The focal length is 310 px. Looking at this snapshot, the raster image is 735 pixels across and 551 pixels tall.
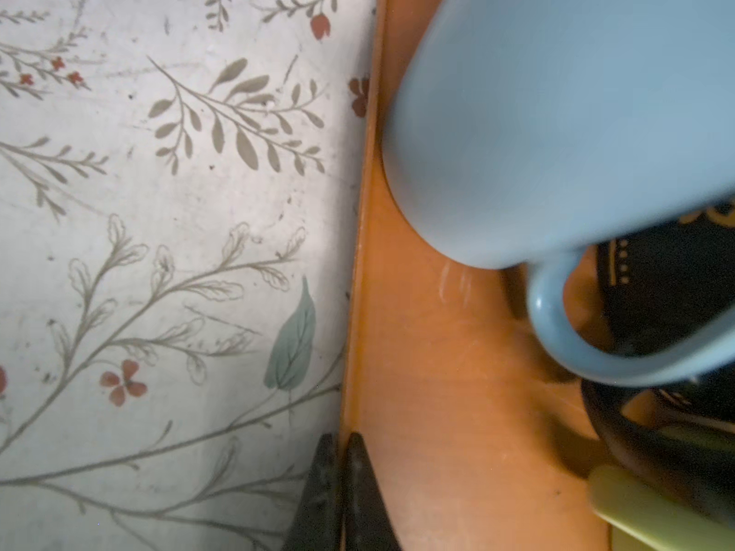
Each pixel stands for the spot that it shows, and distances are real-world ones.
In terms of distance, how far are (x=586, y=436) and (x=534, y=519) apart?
35 millimetres

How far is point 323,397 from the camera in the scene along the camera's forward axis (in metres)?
0.102

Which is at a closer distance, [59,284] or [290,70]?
[59,284]

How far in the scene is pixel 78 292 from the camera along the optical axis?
0.086 m

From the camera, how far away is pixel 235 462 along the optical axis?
0.092 metres

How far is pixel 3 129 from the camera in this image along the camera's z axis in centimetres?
8.6

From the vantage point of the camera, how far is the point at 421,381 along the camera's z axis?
10.9 centimetres

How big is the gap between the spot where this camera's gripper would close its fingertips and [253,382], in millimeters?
33

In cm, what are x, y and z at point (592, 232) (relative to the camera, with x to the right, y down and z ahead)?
(5.3, -1.0, 8.0)

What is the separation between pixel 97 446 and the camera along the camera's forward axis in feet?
0.271

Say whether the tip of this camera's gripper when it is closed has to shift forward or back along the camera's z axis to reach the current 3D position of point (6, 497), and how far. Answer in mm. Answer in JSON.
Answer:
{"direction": "back", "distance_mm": 18}

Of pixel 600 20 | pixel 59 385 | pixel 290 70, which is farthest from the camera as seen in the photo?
pixel 290 70

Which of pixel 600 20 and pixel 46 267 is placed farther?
pixel 46 267

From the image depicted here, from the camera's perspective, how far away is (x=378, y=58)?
0.113 meters

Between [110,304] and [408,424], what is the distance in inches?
4.02

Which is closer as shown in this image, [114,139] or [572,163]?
[572,163]

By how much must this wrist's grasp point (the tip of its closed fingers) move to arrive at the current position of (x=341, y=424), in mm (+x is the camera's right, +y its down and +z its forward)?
(1, -9, -2)

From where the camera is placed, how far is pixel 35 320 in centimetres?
8.2

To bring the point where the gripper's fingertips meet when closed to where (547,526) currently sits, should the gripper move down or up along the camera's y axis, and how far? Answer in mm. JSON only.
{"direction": "down", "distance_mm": 33}

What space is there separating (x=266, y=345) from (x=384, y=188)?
66 mm

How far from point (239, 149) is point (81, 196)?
5.1 cm

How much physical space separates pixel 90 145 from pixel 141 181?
1.9 centimetres

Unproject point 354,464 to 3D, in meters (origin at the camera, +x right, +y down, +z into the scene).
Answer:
(-0.004, 0.045, 0.079)

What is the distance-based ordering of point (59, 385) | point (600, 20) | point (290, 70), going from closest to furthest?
point (600, 20) → point (59, 385) → point (290, 70)

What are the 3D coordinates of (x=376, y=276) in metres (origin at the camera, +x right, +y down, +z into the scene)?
(0.003, 0.000, 0.108)

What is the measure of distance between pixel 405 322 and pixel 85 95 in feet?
0.420

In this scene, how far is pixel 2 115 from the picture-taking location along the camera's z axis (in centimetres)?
8.6
